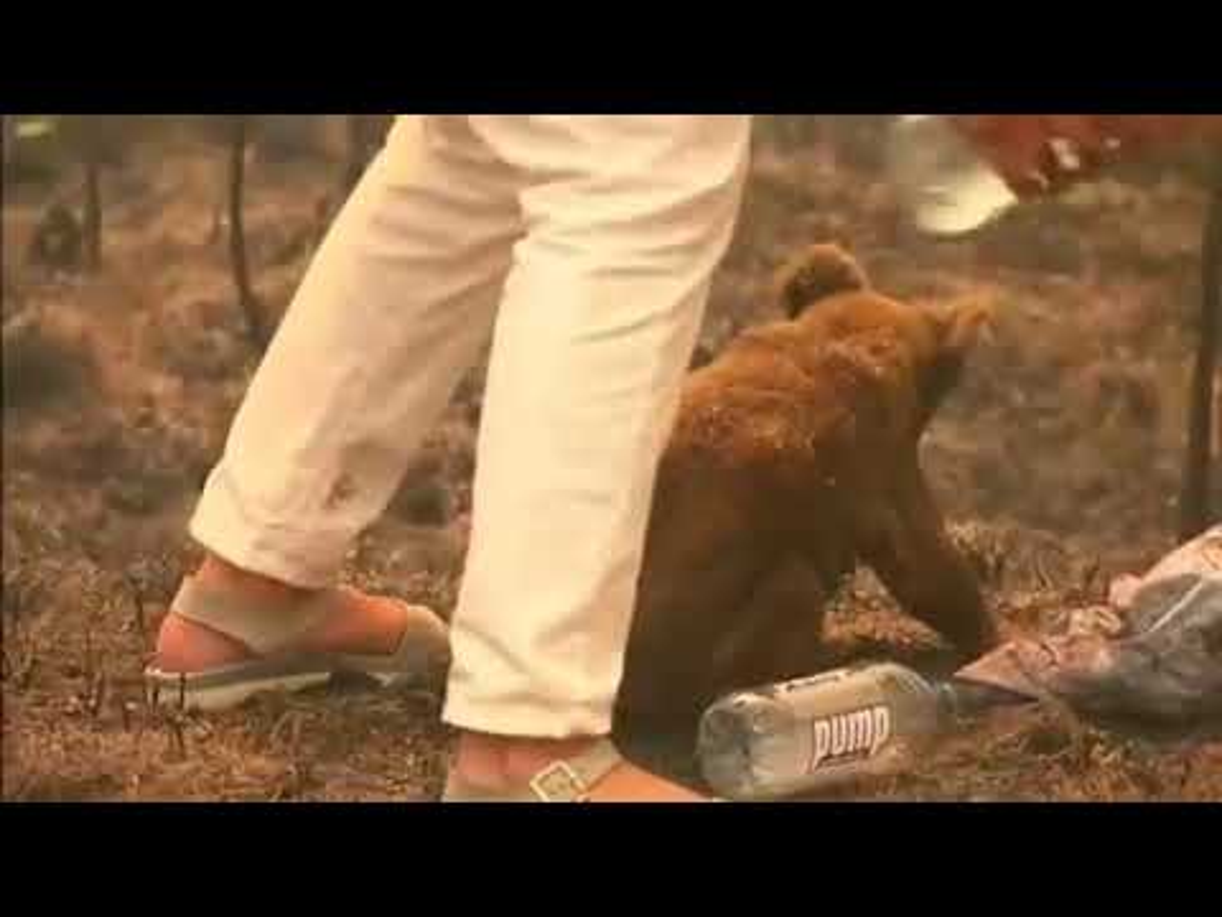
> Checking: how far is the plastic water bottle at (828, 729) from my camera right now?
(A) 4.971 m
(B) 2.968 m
B
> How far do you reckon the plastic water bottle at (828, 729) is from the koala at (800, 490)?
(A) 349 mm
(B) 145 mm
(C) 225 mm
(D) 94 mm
C
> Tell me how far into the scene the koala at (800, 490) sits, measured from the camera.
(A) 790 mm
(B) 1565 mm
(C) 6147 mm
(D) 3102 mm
D
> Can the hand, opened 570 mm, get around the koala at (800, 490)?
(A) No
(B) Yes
B
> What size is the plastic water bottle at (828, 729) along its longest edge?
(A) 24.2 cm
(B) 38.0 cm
A
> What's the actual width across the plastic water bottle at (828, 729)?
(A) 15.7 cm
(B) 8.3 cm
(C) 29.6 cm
B
